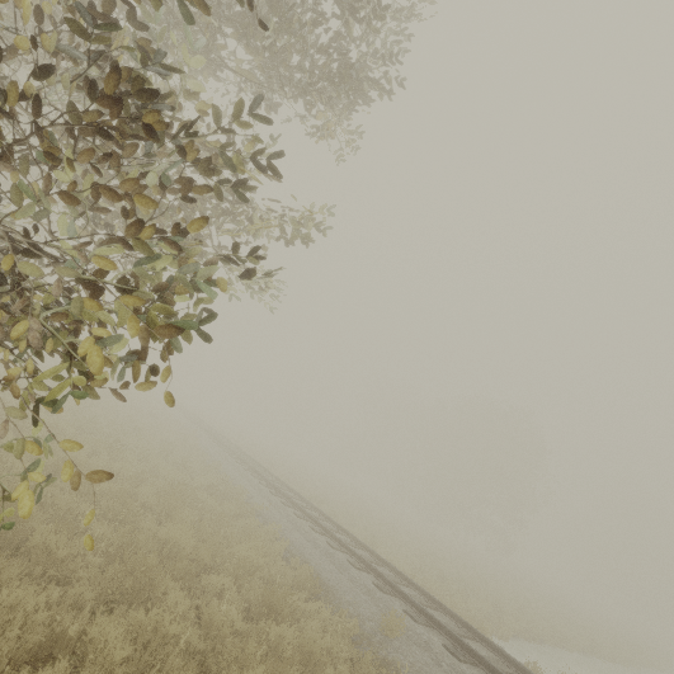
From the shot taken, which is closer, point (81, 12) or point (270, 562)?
point (81, 12)

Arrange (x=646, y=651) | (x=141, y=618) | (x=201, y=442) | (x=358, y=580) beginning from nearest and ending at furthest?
(x=141, y=618), (x=358, y=580), (x=201, y=442), (x=646, y=651)

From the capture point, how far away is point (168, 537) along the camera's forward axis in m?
7.51

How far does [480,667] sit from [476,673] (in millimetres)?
259

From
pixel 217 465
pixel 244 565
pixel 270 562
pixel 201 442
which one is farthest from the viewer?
pixel 201 442

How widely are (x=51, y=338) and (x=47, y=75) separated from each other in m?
1.77

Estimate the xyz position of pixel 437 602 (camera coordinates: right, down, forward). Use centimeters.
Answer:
(265, 696, 1113)

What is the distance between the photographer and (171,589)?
630 centimetres

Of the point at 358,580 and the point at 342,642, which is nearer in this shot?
the point at 342,642

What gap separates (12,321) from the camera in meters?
3.06

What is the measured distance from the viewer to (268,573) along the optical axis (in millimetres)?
9087

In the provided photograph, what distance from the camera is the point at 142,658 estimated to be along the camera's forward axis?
4.79 metres

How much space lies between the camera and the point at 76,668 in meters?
4.49

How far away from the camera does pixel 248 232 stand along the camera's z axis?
7467mm

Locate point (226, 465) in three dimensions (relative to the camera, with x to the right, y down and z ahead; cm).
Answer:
(-522, 600, 1961)

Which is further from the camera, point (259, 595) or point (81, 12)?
point (259, 595)

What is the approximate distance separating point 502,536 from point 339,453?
102ft

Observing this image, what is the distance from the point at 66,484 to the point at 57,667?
4918 millimetres

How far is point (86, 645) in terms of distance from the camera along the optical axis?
4.68m

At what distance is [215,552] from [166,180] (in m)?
7.55
